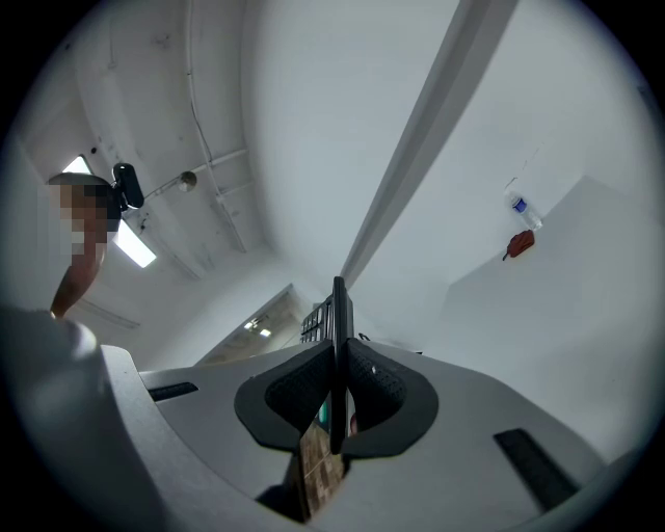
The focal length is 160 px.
> Distance from the surface at (x=429, y=320) to the surface at (x=241, y=137)? A rough figure will do. Write numbers in words.
Two hundred thirty-four centimetres
> Distance from the surface at (x=237, y=266) to the surface at (x=375, y=324)? A rough figure will do. Write numbers in words.
Two hundred thirteen centimetres
> Distance from the surface at (x=274, y=198) to the surface at (x=196, y=282)? A rough figure will do. Write numbers in words.
One hundred seventy-eight centimetres
> Identify the one closer to the camera: the surface at (x=429, y=320) or the surface at (x=257, y=309).
The surface at (x=429, y=320)
> Which is the more faraway one, the surface at (x=274, y=198) or the surface at (x=237, y=266)?
The surface at (x=237, y=266)
